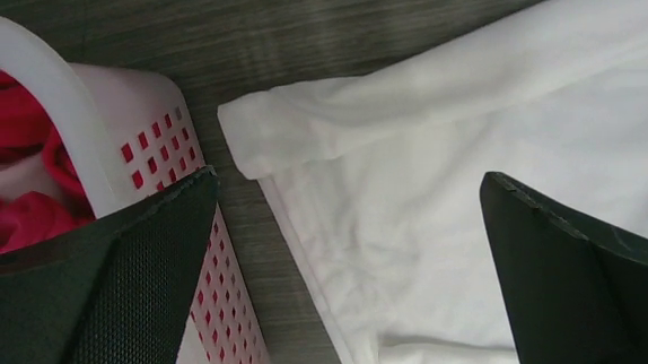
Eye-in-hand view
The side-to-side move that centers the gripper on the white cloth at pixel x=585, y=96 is 10.3 centimetres right.
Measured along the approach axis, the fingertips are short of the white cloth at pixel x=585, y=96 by 5.3 centimetres.
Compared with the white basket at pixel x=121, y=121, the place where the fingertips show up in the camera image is lower.
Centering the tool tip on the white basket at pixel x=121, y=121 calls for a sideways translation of 8.0 centimetres left.
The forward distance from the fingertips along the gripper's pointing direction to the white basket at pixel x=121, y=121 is 1.8 centimetres.
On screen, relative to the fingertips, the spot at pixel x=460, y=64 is higher.
